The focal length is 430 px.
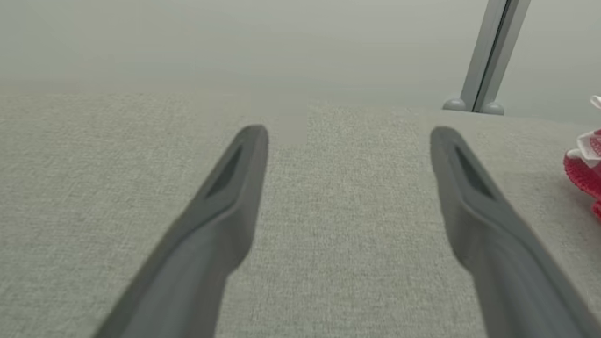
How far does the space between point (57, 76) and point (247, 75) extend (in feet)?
1.05

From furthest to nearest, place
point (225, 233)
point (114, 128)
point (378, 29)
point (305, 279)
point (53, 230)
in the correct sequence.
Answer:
1. point (378, 29)
2. point (114, 128)
3. point (53, 230)
4. point (305, 279)
5. point (225, 233)

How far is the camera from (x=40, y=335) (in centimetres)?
21.6

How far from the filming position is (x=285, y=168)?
318mm

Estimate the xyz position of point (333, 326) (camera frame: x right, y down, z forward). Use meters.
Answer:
(0.017, 0.075, 0.218)

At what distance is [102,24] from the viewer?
69.5cm

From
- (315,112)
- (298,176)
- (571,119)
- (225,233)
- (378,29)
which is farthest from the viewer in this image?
(571,119)

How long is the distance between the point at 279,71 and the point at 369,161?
0.42m

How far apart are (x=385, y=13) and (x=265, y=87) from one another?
0.24 meters

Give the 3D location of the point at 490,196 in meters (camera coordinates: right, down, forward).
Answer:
(0.036, 0.005, 0.079)

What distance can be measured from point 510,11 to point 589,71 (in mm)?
185

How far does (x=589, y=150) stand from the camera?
262 mm

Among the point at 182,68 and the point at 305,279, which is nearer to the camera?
the point at 305,279

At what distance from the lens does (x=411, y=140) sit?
0.36 metres

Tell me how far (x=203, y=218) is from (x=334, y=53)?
0.64 m

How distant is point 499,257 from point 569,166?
268mm

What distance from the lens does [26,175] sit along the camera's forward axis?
0.31 metres

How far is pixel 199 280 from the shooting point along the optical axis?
2.90 inches

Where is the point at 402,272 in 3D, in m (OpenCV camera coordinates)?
(0.057, 0.057, 0.242)

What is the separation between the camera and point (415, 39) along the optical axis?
0.66m

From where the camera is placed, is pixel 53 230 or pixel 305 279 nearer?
pixel 305 279

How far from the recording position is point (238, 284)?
237 millimetres

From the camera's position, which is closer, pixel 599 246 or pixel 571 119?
pixel 599 246
